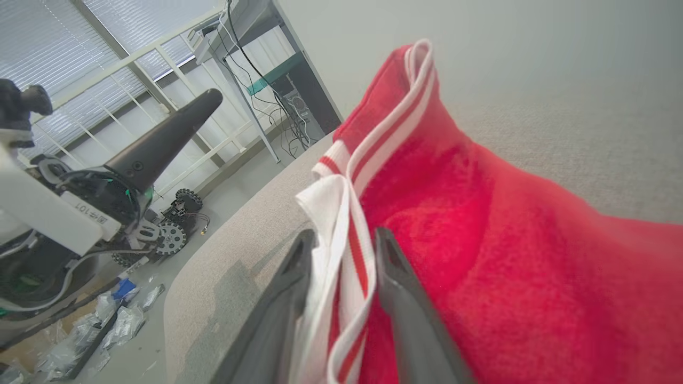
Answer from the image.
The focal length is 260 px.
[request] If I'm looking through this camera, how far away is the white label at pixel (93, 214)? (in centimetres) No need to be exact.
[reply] 15 cm
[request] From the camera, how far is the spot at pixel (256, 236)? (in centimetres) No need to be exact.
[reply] 37 cm
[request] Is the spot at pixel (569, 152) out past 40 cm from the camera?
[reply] nope
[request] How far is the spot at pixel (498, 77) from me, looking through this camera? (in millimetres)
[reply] 529 mm
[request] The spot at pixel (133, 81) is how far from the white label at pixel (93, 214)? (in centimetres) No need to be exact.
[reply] 258 cm
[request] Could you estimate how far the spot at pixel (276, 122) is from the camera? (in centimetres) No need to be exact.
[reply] 201 cm
